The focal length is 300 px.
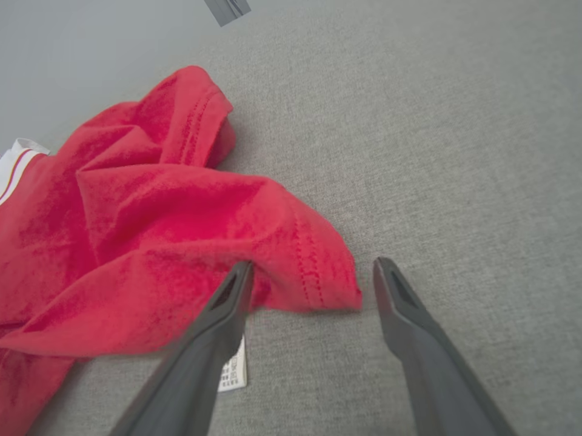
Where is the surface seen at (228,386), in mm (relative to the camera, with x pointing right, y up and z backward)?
(-25, -66, -114)

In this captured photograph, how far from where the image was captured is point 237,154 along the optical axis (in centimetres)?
17.8

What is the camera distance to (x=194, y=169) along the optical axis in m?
0.139

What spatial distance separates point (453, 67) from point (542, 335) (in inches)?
4.91

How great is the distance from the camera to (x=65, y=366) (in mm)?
150

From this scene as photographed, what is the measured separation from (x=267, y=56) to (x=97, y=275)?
18.7 centimetres

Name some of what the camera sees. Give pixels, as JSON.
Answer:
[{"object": "white label", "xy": [234, 370]}]

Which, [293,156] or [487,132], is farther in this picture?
[293,156]

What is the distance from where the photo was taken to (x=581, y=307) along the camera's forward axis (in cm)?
8.0

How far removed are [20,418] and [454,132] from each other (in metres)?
0.239

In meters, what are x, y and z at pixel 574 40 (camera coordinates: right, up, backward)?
(0.124, 0.078, -0.124)

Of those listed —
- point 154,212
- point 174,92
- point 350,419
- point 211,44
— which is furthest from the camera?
point 211,44

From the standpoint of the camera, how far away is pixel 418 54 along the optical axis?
6.27 inches

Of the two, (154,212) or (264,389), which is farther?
(154,212)

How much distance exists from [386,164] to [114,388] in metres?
0.160

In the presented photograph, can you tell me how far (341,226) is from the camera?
0.126 metres

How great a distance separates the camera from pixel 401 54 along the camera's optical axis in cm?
16.6

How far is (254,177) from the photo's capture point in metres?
0.126
